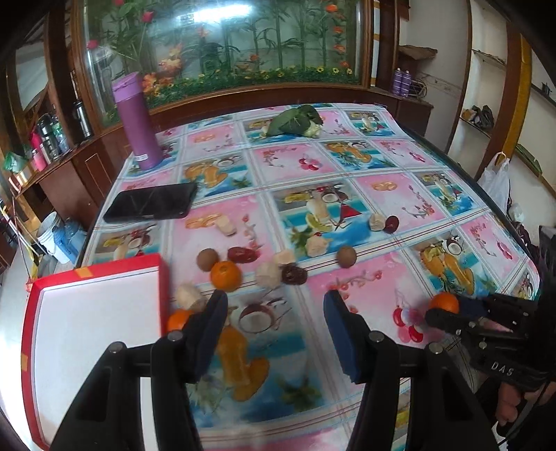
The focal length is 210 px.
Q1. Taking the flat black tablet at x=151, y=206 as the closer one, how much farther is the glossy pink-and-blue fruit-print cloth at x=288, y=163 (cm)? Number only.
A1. 7.7

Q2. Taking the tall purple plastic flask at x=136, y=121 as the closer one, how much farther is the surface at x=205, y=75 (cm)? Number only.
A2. 62.9

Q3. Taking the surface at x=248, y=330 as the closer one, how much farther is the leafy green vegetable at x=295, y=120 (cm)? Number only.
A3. 23.5

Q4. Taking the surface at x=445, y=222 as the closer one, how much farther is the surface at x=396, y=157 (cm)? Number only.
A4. 12.8

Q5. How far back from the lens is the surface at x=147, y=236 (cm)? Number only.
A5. 26.7

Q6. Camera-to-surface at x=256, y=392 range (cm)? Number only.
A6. 14.7

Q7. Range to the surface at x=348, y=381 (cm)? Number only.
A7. 14.8

